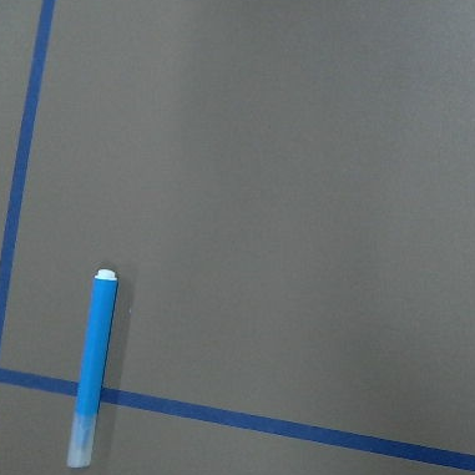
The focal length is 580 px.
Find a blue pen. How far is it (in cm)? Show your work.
Pixel: (105, 283)
Edges: (77, 466), (107, 269)
Span in the image = sqrt((107 - 77)**2 + (466 - 269)**2) = 199 px
Actual span ~ 13.6 cm
Distance from the camera = focal length * actual span / span in the image = 580 * 13.6 / 199 = 39.6 cm
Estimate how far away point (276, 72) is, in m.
0.40
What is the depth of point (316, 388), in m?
0.38
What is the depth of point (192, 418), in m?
0.39
